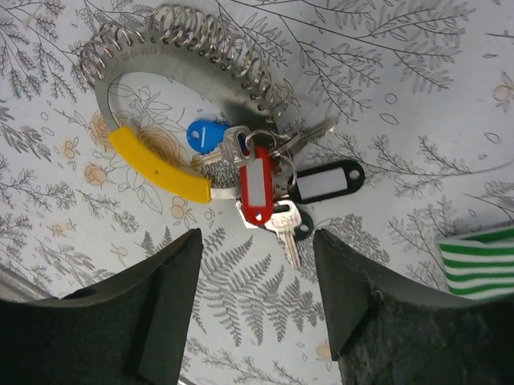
(1) is it lined up with the red tag within 3 cm or not
Solution: Yes.
(2) How far should you strafe to line up with the yellow grip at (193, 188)?
Solution: Looks like 4 cm to the left.
(3) Still short of the yellow grip after the jaws advance 4 cm straight ahead?
Solution: Yes.
(4) Along the line the hand is pointing, how far ahead of the fingertips does the red tag lie?
Solution: Roughly 5 cm.
